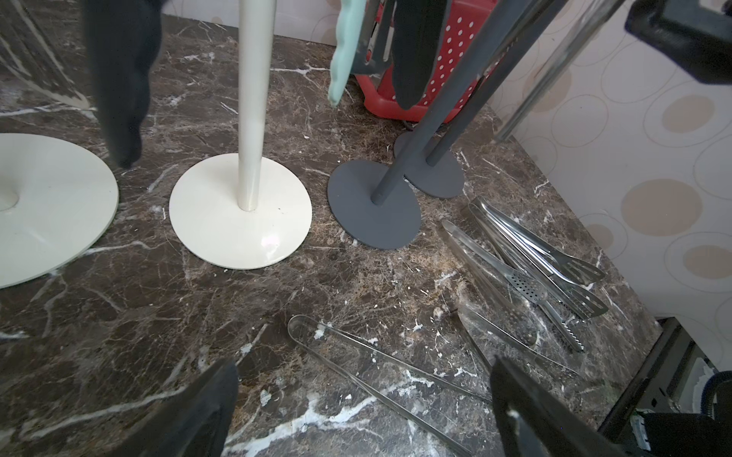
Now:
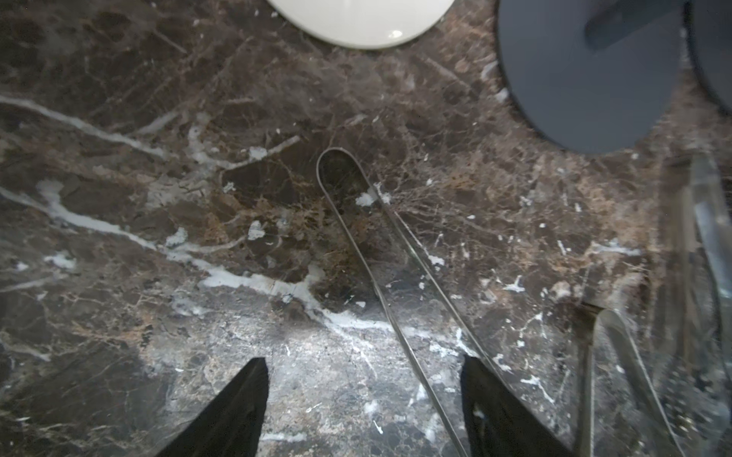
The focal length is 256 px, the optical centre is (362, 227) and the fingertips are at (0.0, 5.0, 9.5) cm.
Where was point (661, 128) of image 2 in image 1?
[425, 217]
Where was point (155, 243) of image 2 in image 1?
out of view
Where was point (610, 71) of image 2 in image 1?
[391, 208]
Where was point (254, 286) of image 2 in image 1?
[280, 436]
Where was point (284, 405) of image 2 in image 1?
out of view
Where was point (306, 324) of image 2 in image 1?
[323, 437]
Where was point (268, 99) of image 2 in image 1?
[240, 314]
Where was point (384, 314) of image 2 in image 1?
[364, 393]
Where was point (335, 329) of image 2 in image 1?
[342, 426]
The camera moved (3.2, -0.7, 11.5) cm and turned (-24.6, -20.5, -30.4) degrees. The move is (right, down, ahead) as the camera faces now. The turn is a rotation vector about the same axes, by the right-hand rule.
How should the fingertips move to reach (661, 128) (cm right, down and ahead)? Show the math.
Match in image 1: (425, 217)
Lens distortion: small
Without the rotation = (425, 217) rotated by (24.6, 20.5, 30.4) degrees = (574, 164)
Shift in x = 574 − 661 = -87 px
Pixels from centre = 574 − 362 = 212 px
Depth = (focal length × move right − pixels from centre × move ahead) / shift = (256 × 3.2 − 212 × 11.5) / (-87) = (819.2 − 2438) / (-87) = -1618.8 / (-87) = 18.6 cm
Right of the camera ≈ 21.8 cm
Down from the camera ≈ -6.8 cm
From the fingertips = (right, down, depth) − fingertips = (21.8, -6.8, 18.6) − (0.0, 5.0, 9.5) = (21.8, -11.8, 9.1) cm
Between the fingers? no
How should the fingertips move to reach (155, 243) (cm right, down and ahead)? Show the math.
Match in image 1: out of view, so can't triangulate
Estimated depth ≈ 13.3 cm
Right of the camera = (x − centre x) × depth / focal length = (155 − 362) × 13.3 / 256 = -10.8 cm
Down from the camera = (y − centre y) × depth / focal length = (243 − 227) × 13.3 / 256 = 0.8 cm
From the fingertips = (right, down, depth) − fingertips = (-10.8, 0.8, 13.3) − (0.0, 5.0, 9.5) = (-10.8, -4.2, 3.8) cm
Between the fingers? no
